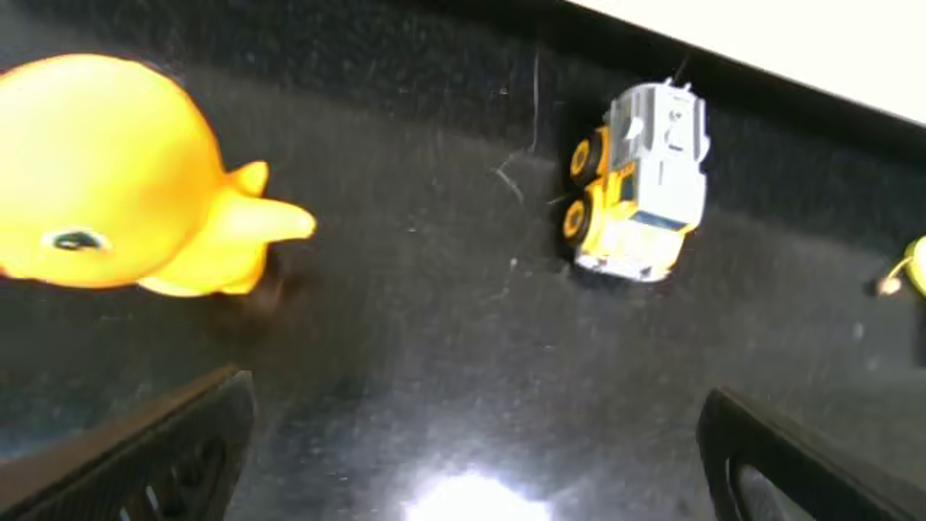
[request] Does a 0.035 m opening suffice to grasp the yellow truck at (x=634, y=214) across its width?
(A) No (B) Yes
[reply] A
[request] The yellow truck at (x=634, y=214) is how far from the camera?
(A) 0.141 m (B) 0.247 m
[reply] B
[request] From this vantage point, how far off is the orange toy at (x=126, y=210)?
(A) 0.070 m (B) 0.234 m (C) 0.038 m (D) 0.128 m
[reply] D
